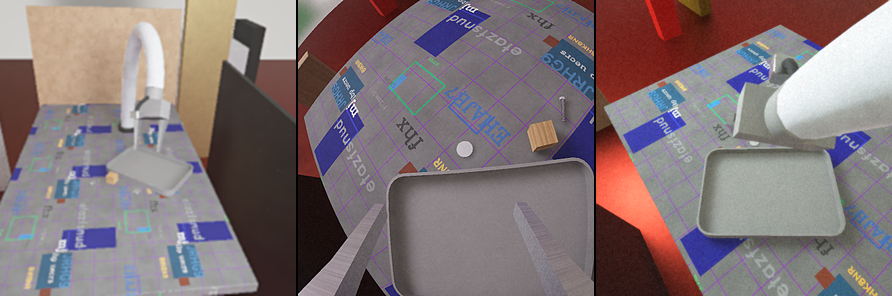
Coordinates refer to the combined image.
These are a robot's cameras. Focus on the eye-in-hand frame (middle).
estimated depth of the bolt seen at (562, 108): 20.7 centimeters
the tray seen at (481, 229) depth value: 20.8 centimeters
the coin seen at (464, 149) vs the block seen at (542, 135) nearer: the block
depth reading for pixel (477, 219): 21.3 centimeters
